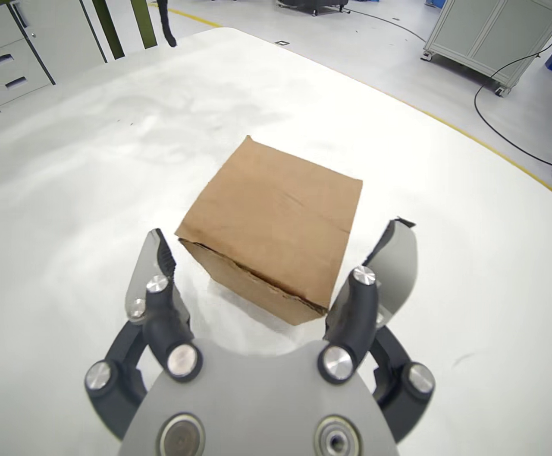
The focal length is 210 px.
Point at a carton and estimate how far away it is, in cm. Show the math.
Position in the image: (277, 224)
Edge pixels: (195, 200), (343, 259)
Size in pixels = √((343 - 195)² + (259 - 200)²) = 159 px
Real size ≈ 7.1 cm
Distance = focal length · real size / size in pixels = 210 · 7.1 / 159 = 9.4 cm
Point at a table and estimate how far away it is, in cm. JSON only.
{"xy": [85, 151], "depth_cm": 25.2}
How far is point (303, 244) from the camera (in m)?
0.088
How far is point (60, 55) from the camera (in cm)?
113.6
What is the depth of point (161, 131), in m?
0.271
